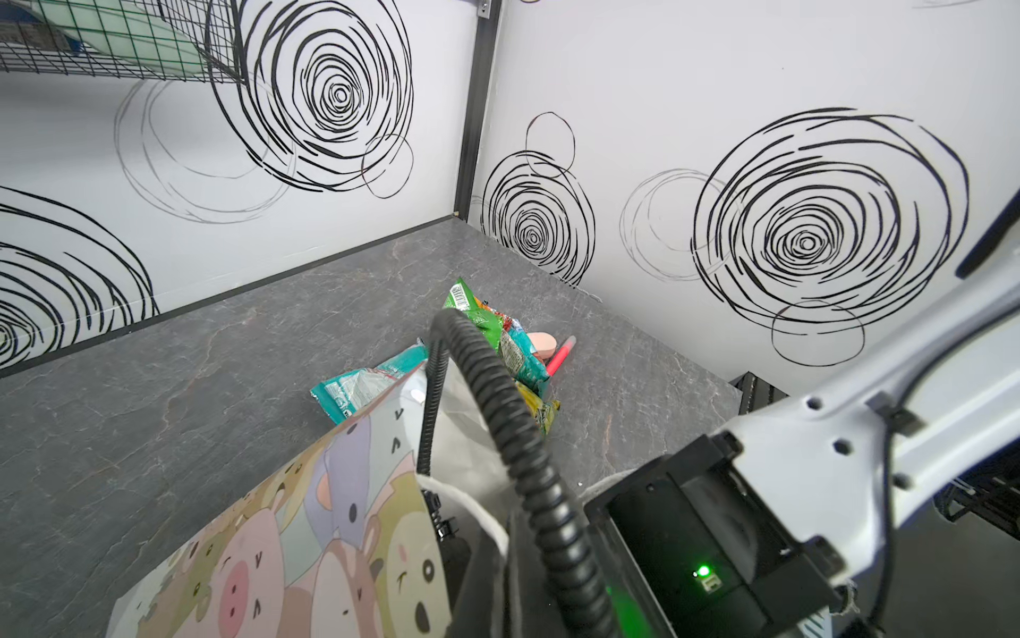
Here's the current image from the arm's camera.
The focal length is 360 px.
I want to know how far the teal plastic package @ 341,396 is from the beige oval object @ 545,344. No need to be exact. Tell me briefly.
12in
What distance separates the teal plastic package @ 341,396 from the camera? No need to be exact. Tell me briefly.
Around 16in.
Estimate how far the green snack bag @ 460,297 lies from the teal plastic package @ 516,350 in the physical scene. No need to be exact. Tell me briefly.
Best guess: 4in.
